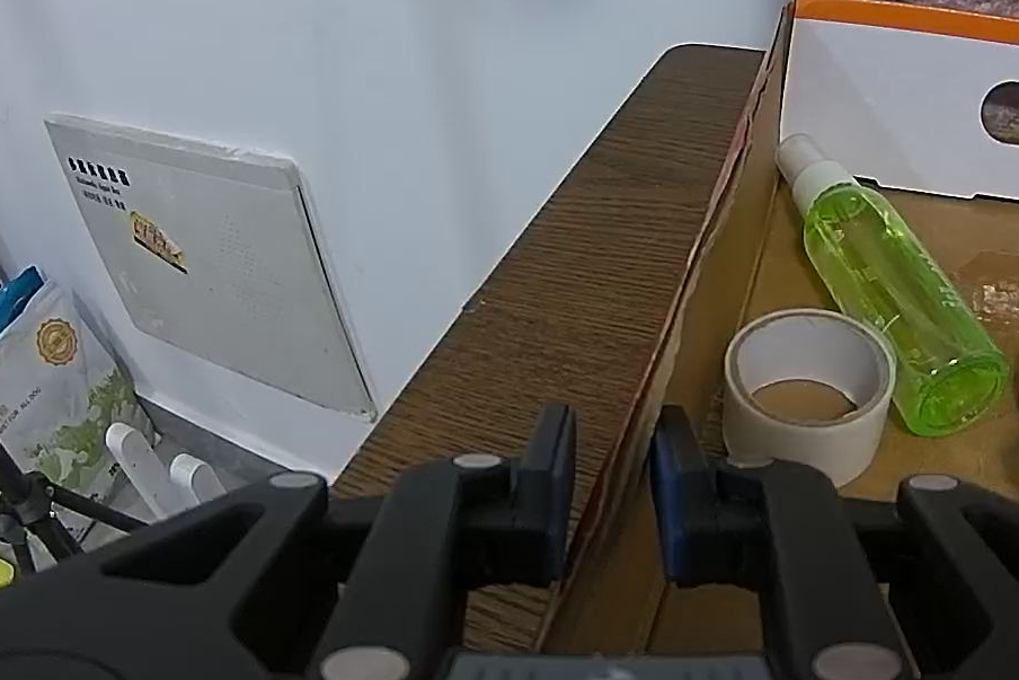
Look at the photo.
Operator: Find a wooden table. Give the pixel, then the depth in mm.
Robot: [552, 276], 273mm
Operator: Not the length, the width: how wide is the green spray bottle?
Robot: 32mm
